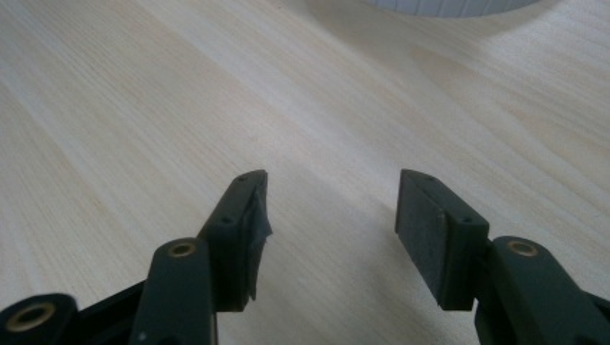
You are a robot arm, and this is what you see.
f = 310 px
Range to pixel (543,86)?
~13.5 centimeters
Range to pixel (79,288)?
~12.4 centimeters
Range to pixel (56,232)?
~13.3 centimeters
